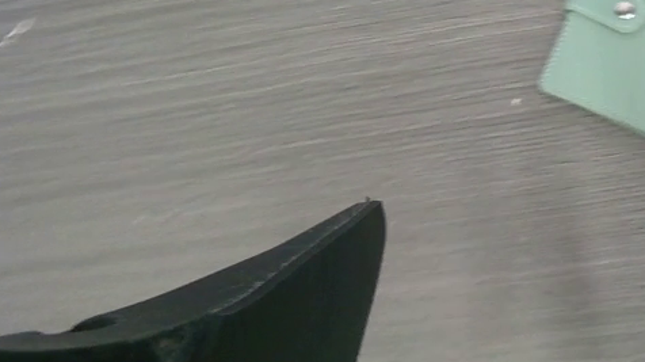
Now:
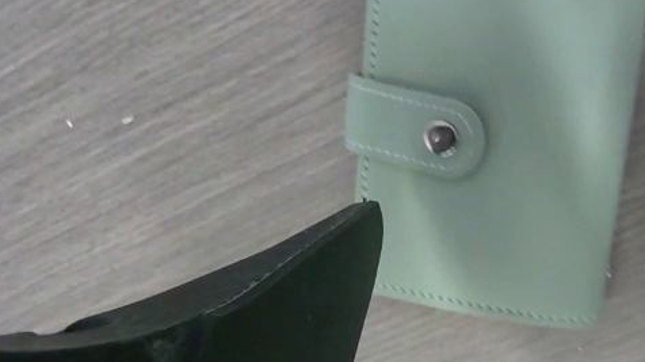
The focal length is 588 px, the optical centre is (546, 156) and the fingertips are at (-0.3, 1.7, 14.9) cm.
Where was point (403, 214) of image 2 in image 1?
[585, 46]
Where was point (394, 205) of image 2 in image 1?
[579, 42]
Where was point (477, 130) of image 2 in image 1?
[644, 10]
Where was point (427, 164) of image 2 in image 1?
[610, 21]
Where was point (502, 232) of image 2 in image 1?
[638, 70]
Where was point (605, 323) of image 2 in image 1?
out of view
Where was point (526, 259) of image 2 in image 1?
out of view
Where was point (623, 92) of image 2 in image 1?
out of view
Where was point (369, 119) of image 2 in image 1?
out of view
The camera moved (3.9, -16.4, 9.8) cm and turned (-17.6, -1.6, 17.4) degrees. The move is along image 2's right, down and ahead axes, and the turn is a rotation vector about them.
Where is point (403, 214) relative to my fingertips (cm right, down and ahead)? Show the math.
In image 1: (585, 46)
Lens distortion: small
Without the rotation = (585, 46) rotated by (17.6, 1.6, -17.4) degrees = (538, -167)
Parallax in y = -167 - 214 = -381 px
Pixels from centre = -167 - 156 = -323 px
Depth = (focal length · move down - pixels from centre · move ahead) / parallax = (588 · (-16.4) - (-323) · 9.8) / (-381) = (-9643.2 - (-3165.4)) / (-381) = -6477.8 / (-381) = 17.0 cm
Right of the camera = (x - centre x) · depth / focal length = (403 - 546) · 17.0 / 588 = -4.1 cm
Down from the camera = (y - centre y) · depth / focal length = (214 - 156) · 17.0 / 588 = 1.7 cm
From the fingertips = (right, down, depth) - fingertips = (-4.1, 1.7, 17.0) - (-0.3, 1.7, 14.9) = (-3.8, 0.0, 2.1) cm
Is that point where the fingertips would close? maybe
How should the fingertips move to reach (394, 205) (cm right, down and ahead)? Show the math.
In image 1: (579, 42)
Lens distortion: small
Without the rotation = (579, 42) rotated by (17.6, 1.6, -17.4) degrees = (531, -170)
Parallax in y = -170 - 205 = -375 px
Pixels from centre = -170 - 156 = -326 px
Depth = (focal length · move down - pixels from centre · move ahead) / parallax = (588 · (-16.4) - (-326) · 9.8) / (-375) = (-9643.2 - (-3194.8)) / (-375) = -6448.4 / (-375) = 17.2 cm
Right of the camera = (x - centre x) · depth / focal length = (394 - 546) · 17.2 / 588 = -4.4 cm
Down from the camera = (y - centre y) · depth / focal length = (205 - 156) · 17.2 / 588 = 1.4 cm
From the fingertips = (right, down, depth) - fingertips = (-4.4, 1.4, 17.2) - (-0.3, 1.7, 14.9) = (-4.1, -0.3, 2.3) cm
Is that point where the fingertips would close? no
